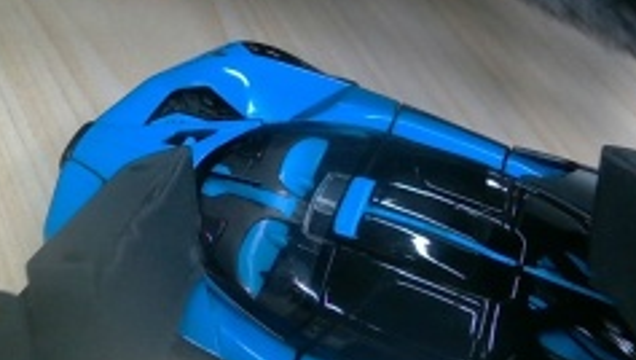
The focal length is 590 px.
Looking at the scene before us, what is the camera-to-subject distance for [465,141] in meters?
0.117

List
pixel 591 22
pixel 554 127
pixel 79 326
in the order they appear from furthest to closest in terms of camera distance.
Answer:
pixel 554 127 → pixel 591 22 → pixel 79 326

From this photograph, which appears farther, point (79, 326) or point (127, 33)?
point (127, 33)

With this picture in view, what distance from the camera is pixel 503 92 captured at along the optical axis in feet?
0.510

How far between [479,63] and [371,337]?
92mm

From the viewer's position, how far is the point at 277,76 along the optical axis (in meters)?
0.125

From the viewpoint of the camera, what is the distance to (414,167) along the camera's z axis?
11.2cm

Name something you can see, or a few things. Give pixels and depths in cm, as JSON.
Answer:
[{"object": "blue toy car", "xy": [366, 261], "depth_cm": 10.4}]

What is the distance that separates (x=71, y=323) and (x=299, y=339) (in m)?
0.045

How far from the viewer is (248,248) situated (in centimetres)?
10.6

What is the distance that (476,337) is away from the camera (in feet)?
0.322

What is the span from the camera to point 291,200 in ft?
0.362

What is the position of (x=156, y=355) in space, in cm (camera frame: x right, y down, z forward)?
(-2.1, 2.3, 7.8)

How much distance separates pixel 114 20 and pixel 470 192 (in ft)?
0.364

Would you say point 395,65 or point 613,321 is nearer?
point 613,321

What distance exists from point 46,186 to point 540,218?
109 mm

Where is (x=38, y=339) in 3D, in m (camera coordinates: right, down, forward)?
(-0.030, 0.017, 0.065)

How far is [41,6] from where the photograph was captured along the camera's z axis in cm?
16.4
